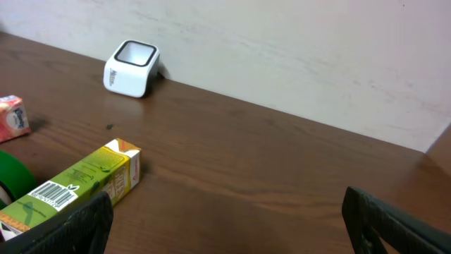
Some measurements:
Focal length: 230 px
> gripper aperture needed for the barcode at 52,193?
0.018 meters.
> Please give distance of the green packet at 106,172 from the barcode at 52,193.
0.047 meters.
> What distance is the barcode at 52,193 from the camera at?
0.196 meters.
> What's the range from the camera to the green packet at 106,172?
0.231 meters.
